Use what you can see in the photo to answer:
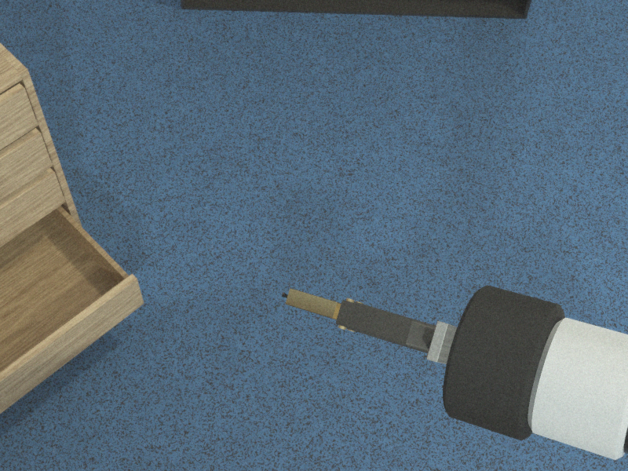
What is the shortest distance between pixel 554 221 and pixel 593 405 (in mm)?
1288

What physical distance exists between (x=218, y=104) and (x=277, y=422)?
65.3cm

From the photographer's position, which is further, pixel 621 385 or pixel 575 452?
pixel 575 452

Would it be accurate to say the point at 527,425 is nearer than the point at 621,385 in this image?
No

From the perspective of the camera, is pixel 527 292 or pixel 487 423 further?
pixel 527 292

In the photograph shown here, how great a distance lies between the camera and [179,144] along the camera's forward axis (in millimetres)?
1810

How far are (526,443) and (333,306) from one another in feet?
3.469

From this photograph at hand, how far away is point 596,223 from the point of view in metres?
1.730

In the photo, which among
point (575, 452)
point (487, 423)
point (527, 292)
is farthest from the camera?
point (527, 292)

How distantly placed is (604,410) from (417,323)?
0.334 feet

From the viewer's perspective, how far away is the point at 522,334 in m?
0.496

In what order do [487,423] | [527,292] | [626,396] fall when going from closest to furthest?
[626,396] < [487,423] < [527,292]

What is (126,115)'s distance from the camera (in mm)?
1843

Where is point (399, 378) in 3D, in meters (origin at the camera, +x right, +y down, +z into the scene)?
(0.137, 0.230, 1.566)

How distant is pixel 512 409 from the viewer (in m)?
0.495

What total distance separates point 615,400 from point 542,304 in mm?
63

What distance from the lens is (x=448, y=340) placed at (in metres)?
0.500

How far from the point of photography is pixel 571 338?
1.630ft

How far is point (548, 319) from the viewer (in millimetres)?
501

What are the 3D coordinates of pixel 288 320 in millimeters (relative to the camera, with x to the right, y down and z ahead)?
(-42, 141, 1618)

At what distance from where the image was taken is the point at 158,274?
1.661 metres

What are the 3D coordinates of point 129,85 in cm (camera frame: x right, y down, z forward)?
(-35.6, -29.1, 188.4)

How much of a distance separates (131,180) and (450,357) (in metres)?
1.331
